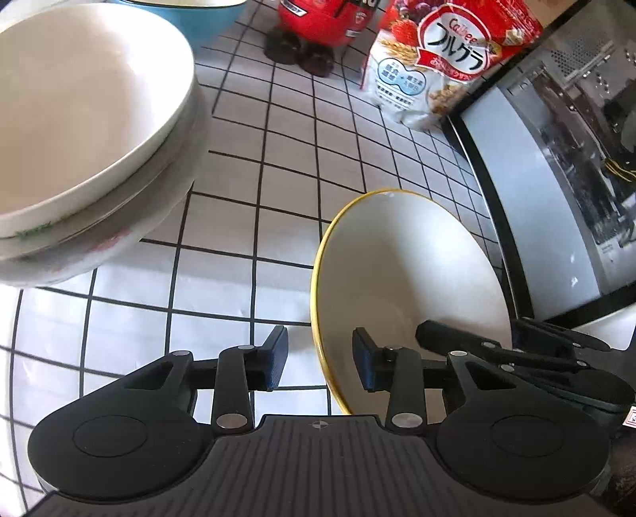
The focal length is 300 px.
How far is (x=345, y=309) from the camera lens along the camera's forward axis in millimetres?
167

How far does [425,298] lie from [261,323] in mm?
108

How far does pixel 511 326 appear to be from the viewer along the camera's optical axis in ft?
0.631

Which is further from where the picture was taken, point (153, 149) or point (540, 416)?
point (153, 149)

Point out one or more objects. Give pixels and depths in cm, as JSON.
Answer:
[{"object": "black-lined tablecloth", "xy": [258, 158], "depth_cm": 21.4}, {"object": "blue bowl", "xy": [198, 24], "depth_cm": 16.9}]

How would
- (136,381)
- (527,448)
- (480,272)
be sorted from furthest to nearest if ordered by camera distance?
(480,272) → (136,381) → (527,448)

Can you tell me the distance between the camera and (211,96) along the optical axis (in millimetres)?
216

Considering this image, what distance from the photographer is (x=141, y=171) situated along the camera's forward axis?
10.1 centimetres

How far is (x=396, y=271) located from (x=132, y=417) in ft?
0.531

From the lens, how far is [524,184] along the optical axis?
0.952 feet

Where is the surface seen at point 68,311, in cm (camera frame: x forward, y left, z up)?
(11.5, 13.2, -2.6)

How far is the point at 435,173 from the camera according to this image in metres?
0.339

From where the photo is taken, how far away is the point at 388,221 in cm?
16.4

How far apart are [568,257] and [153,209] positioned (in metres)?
0.351

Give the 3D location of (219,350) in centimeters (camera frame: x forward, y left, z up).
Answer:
(15.1, 5.4, -4.7)

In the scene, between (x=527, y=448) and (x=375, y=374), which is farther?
(x=375, y=374)

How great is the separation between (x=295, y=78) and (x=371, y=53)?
0.093 m

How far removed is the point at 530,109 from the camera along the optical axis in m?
0.327
